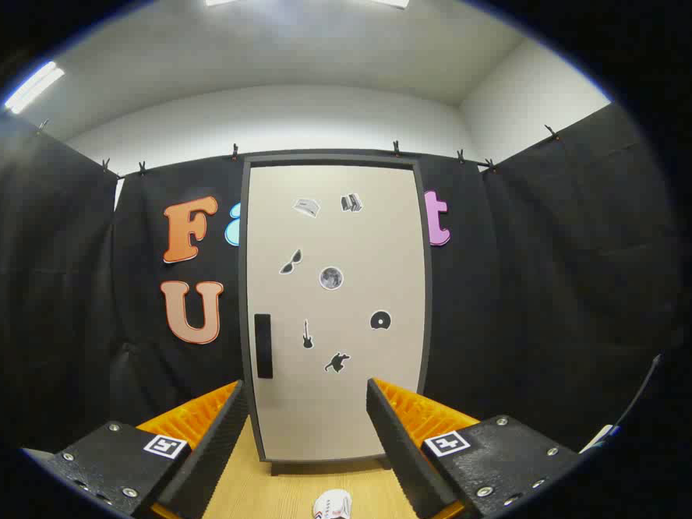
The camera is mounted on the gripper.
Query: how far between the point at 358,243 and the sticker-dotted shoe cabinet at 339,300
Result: 12.8 centimeters.
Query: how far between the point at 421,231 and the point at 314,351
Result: 34.2 centimeters.
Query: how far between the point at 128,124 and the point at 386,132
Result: 171.9 centimeters.
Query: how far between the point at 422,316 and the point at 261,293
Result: 31.8 centimeters.
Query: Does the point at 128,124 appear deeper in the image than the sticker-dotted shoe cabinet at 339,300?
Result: Yes.
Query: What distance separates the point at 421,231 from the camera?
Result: 50.6 centimeters.
